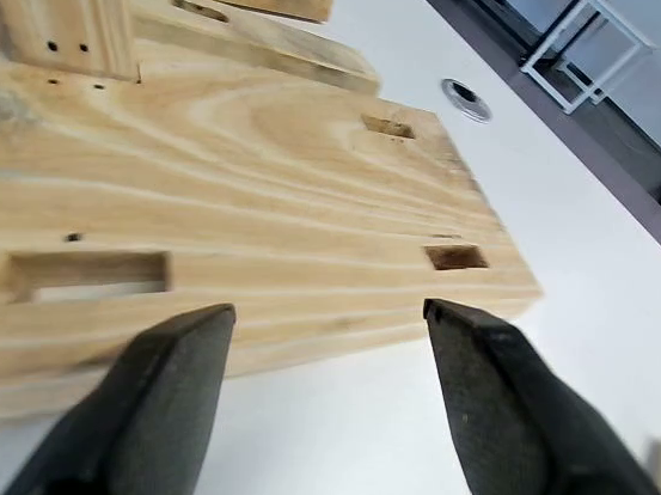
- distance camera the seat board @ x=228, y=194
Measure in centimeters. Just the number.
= 13.8
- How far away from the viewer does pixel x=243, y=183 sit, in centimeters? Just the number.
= 14.4
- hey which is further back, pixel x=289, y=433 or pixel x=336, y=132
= pixel x=336, y=132
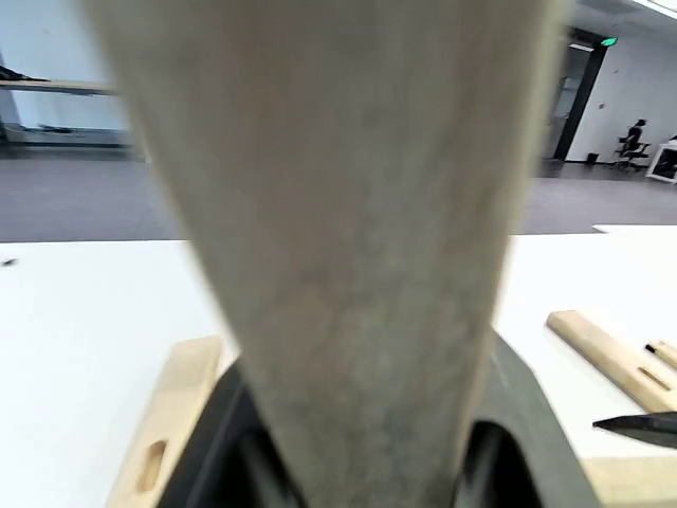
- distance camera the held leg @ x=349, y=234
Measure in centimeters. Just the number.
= 4.3
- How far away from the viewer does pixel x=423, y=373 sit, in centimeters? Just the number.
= 5.1
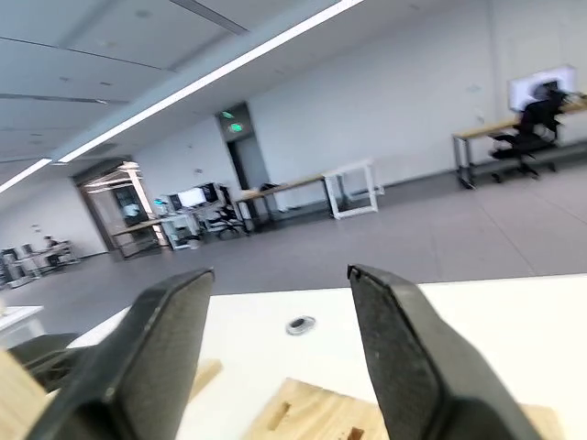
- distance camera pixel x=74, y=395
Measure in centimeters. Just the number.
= 5.1
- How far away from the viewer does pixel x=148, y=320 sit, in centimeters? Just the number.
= 6.3
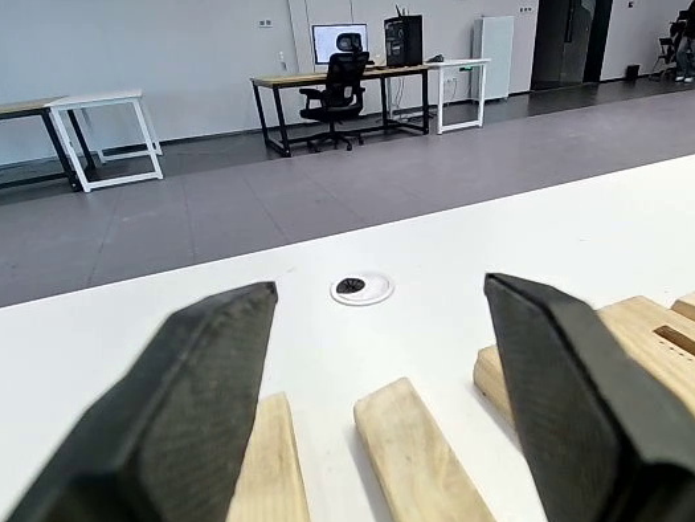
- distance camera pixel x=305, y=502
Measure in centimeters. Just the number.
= 18.9
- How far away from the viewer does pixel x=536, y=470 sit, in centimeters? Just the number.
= 7.4
